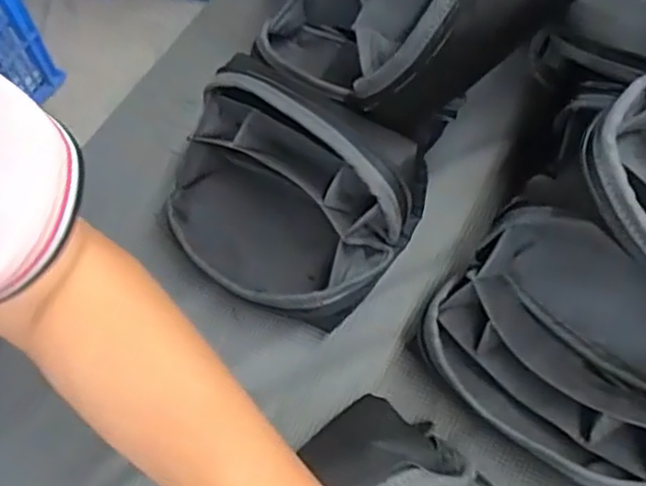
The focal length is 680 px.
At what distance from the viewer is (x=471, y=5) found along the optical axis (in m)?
0.361

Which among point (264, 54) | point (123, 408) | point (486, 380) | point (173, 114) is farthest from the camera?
point (173, 114)

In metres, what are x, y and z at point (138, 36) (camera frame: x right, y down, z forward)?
(-0.622, -0.697, 2.292)

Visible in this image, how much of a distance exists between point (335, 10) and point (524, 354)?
324mm

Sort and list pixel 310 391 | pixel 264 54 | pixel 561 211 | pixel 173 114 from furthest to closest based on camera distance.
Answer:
pixel 173 114
pixel 264 54
pixel 310 391
pixel 561 211

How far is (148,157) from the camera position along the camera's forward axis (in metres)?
0.595

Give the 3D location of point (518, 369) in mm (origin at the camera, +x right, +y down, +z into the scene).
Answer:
(119, 77, 416)

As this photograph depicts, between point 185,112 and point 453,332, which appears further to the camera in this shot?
point 185,112

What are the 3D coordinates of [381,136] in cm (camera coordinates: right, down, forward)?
(3.8, -6.9, 43.7)

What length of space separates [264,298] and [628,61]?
26.8 cm

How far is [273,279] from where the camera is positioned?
516 mm

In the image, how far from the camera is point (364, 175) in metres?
0.426

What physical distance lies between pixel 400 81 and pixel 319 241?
0.494 feet

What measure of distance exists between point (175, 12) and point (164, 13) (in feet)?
0.140

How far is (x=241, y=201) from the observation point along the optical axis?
0.522 meters

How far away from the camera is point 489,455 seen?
1.437 feet

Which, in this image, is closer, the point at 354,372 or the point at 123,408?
the point at 123,408

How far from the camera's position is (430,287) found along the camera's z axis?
50.4 cm

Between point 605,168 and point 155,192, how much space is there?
0.404 m

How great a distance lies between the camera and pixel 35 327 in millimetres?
315

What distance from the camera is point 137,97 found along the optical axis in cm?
61.2

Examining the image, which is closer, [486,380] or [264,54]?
[486,380]

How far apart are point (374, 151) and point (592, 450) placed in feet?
0.714
